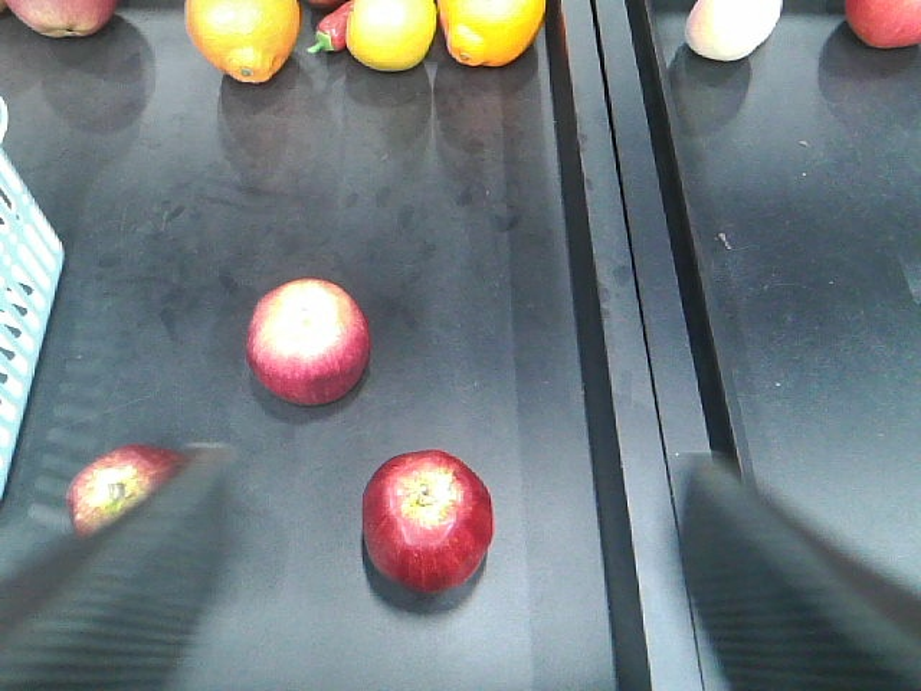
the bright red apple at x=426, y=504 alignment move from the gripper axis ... left: 17 millimeters; down: 153 millimeters
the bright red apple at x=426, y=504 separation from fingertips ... 264 millimeters
